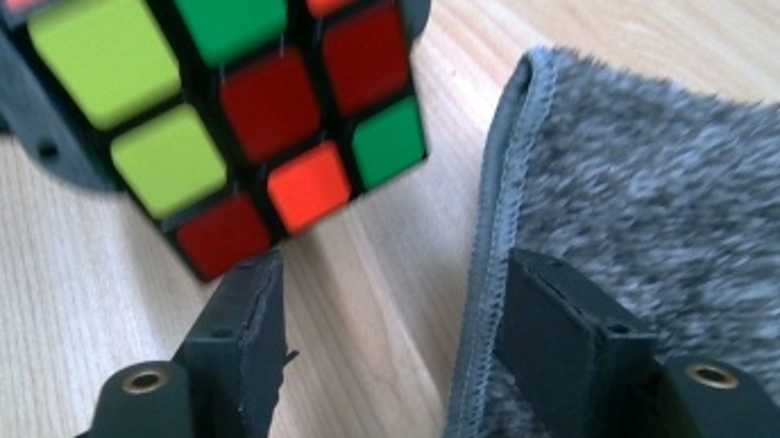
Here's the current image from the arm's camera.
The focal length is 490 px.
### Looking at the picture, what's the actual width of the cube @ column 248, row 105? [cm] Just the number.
1.6

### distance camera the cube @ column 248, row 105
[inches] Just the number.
3.4

